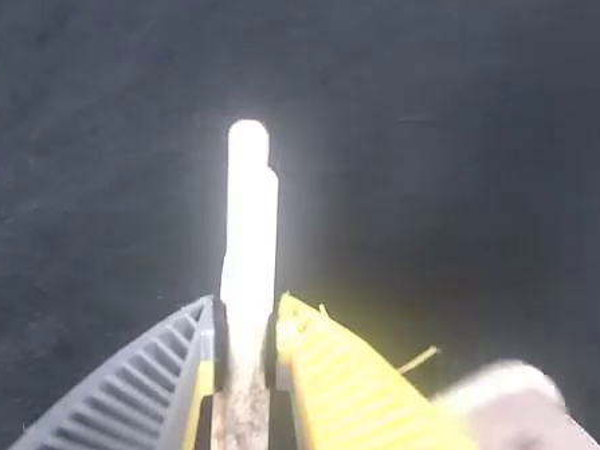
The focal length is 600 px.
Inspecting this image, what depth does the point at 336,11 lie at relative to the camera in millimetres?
149

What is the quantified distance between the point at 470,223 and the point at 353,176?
4.0cm

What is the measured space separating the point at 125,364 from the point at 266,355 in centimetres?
4.0

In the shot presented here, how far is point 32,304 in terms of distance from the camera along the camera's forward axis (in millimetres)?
168

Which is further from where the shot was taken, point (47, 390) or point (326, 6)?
point (47, 390)

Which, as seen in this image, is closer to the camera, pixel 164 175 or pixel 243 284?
pixel 243 284

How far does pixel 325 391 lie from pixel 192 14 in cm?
9.4

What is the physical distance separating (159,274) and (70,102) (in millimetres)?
51

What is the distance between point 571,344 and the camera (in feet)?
0.668

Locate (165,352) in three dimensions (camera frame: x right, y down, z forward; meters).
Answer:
(-0.024, 0.023, 0.110)

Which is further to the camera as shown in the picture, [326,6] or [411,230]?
[411,230]

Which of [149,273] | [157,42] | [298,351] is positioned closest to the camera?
[298,351]

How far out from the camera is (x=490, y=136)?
0.169 meters

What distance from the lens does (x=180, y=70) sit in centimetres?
15.0

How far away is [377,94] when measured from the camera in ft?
0.523

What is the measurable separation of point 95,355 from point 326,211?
3.11 inches

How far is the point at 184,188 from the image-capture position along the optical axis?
0.162 metres

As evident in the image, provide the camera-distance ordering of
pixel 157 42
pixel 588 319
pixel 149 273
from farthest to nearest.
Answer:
pixel 588 319, pixel 149 273, pixel 157 42

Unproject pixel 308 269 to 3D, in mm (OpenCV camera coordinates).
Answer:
(2, 13, 175)

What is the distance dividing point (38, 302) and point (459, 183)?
0.402ft

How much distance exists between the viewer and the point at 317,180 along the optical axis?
166 millimetres

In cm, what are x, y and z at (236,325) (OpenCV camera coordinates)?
(-1.4, 2.3, 13.6)

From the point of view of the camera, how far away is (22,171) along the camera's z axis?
0.154 meters
